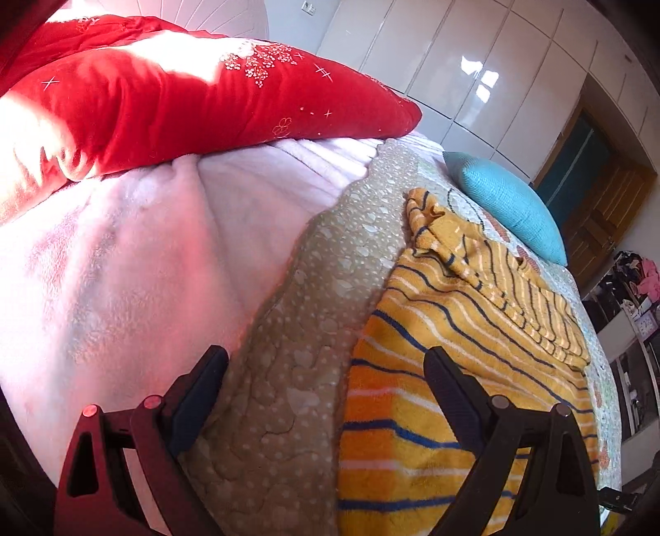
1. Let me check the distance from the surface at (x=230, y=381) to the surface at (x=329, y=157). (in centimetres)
Around 38.0 cm, point to point.
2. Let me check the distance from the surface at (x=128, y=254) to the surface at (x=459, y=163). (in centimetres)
Around 74.5 cm, point to point.
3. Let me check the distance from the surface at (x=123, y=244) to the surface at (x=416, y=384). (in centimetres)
Around 23.0 cm, point to point.
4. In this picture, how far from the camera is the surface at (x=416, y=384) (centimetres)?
Maybe 13.6 cm.
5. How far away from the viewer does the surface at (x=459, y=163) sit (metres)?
0.589 m, roughly.
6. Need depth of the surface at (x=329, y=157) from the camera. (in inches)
It's roughly 15.4 in from the lens.
